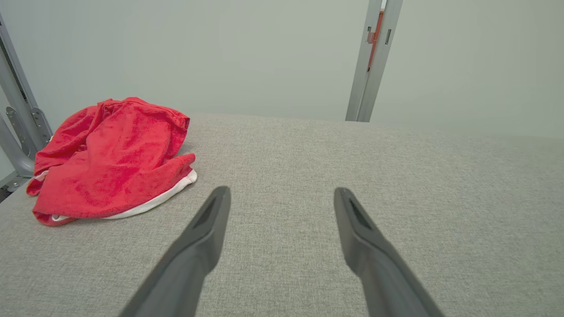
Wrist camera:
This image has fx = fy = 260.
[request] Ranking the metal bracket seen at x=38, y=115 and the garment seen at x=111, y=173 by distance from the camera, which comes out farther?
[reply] The metal bracket
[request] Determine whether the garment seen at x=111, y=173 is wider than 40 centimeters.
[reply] No
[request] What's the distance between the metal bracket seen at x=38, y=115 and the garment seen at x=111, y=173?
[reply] 824 millimeters
